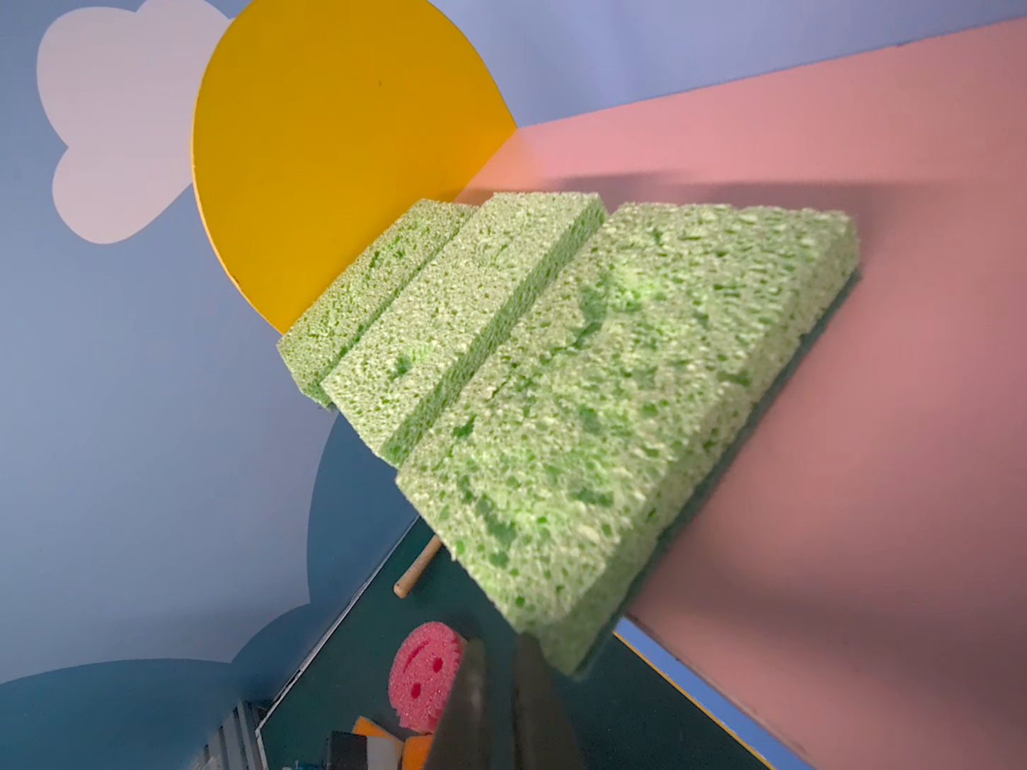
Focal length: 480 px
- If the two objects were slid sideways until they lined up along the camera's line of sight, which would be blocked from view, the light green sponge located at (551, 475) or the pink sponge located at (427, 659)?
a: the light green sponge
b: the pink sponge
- b
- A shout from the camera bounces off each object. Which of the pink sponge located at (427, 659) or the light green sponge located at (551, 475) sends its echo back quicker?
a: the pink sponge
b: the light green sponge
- b
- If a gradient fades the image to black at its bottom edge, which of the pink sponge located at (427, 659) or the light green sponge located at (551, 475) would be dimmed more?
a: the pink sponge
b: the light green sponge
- a
